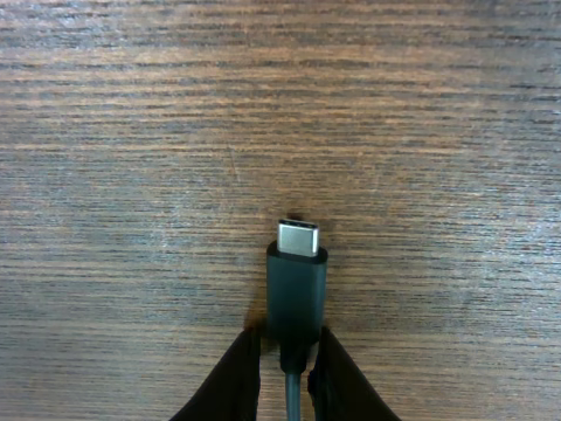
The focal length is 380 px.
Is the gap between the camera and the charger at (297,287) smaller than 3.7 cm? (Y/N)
N
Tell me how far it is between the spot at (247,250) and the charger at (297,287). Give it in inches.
Approximately 0.5 in.
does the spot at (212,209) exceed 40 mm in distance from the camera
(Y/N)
Y
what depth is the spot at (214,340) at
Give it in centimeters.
About 9.6 cm from the camera.
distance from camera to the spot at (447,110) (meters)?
It's roughly 0.062 m from the lens.
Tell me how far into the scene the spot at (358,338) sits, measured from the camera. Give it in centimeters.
About 9.2 cm from the camera.
